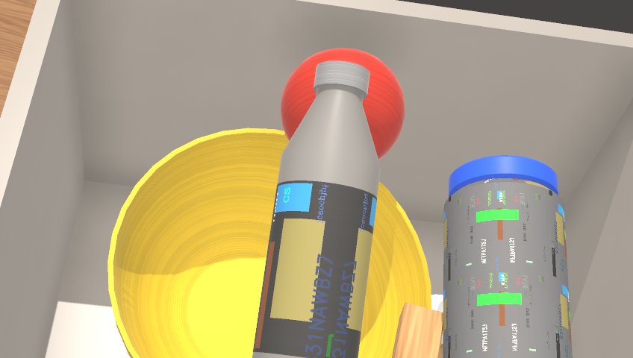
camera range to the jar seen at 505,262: 52.6 centimetres
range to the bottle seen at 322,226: 48.2 centimetres
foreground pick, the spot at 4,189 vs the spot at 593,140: The spot at 4,189
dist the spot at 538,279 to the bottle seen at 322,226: 13.0 centimetres
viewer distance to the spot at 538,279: 52.3 centimetres
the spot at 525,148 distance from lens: 69.2 centimetres
